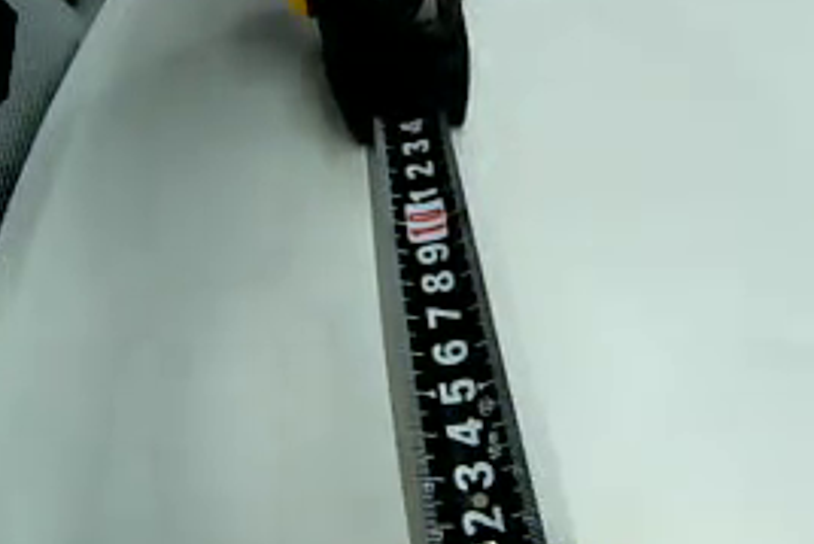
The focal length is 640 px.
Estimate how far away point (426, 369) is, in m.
0.145
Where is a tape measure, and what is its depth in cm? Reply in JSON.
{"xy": [466, 463], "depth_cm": 13.0}
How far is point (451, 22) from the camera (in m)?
0.184
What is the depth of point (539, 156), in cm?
20.1
